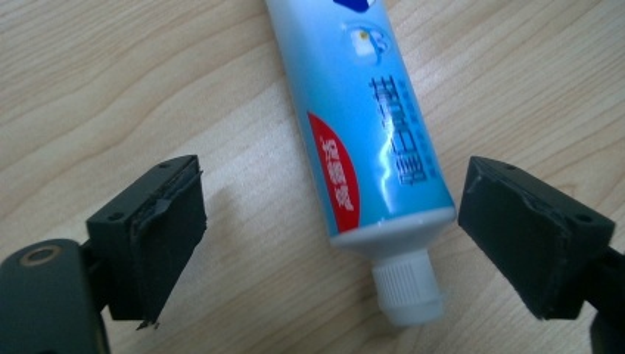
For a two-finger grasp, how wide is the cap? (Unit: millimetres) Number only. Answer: 16
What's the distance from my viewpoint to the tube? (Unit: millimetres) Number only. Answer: 81
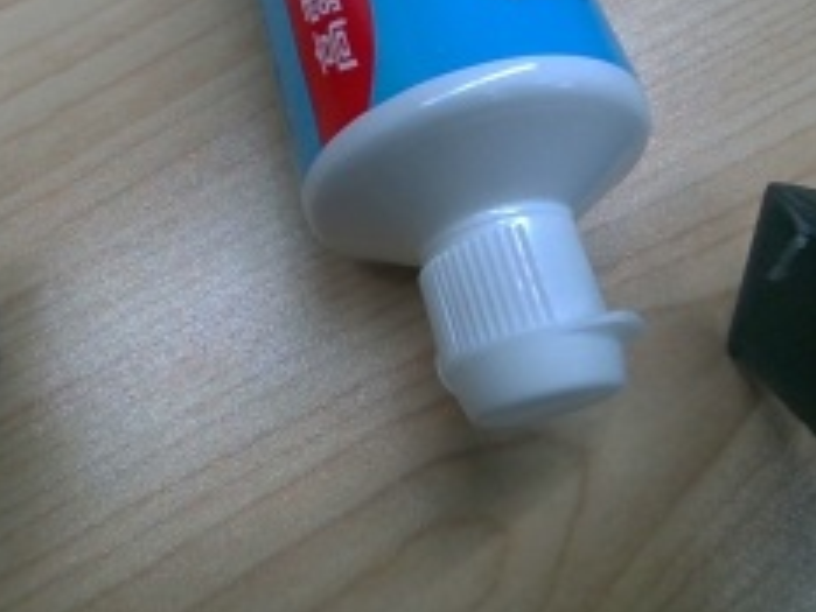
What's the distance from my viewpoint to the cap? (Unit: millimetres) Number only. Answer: 69
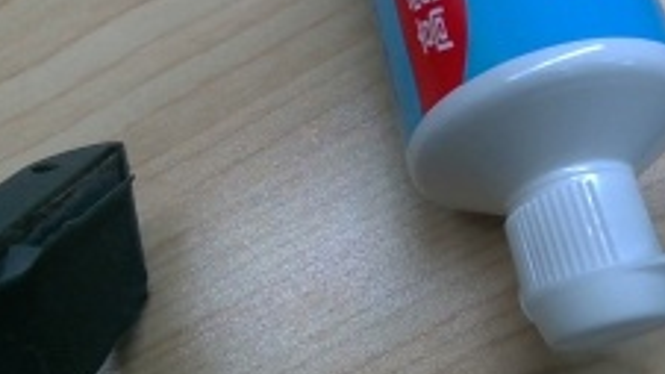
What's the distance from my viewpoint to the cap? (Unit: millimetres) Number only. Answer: 69
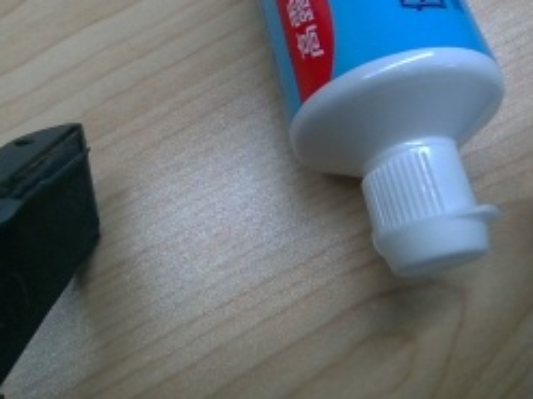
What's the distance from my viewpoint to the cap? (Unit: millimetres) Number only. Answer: 69
